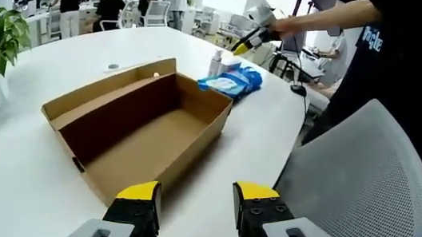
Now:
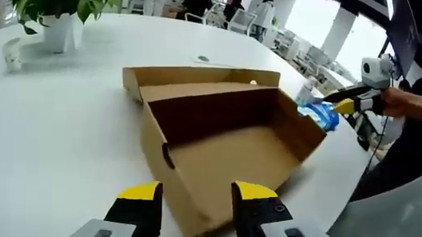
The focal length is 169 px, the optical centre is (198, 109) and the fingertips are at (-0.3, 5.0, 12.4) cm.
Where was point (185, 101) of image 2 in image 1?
[90, 116]
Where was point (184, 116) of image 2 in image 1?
[93, 129]
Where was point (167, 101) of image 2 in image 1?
[73, 123]
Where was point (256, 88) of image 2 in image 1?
[154, 80]
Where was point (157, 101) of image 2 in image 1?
[64, 127]
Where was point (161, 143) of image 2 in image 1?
[72, 158]
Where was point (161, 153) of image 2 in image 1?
[76, 166]
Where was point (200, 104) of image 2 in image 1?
[106, 113]
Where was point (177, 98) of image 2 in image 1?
[81, 117]
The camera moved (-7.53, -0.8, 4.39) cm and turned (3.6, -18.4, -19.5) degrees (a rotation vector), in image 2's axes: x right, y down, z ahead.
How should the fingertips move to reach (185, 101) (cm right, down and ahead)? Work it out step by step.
In image 1: (90, 116)
Lens distortion: too large to triangulate
Depth by eye ≈ 22.5 cm
Right of the camera ≈ -1.9 cm
Down from the camera ≈ -1.1 cm
From the fingertips = (right, down, depth) - fingertips = (-1.9, -1.1, 22.5) - (-0.3, 5.0, 12.4) = (-1.6, -6.1, 10.1) cm
If I closed now, would that point be between the fingertips? no
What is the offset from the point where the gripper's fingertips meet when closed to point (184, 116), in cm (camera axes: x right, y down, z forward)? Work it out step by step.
In image 1: (93, 129)
Lens distortion: too large to triangulate
Depth by eye ≈ 24.4 cm
Right of the camera = (x - centre x) * depth / focal length = (184 - 198) * 24.4 / 169 = -2.0 cm
Down from the camera = (y - centre y) * depth / focal length = (116 - 109) * 24.4 / 169 = 1.0 cm
From the fingertips = (right, down, depth) - fingertips = (-2.0, 1.0, 24.4) - (-0.3, 5.0, 12.4) = (-1.7, -4.0, 12.0) cm
If I closed now, would that point be between the fingertips? no
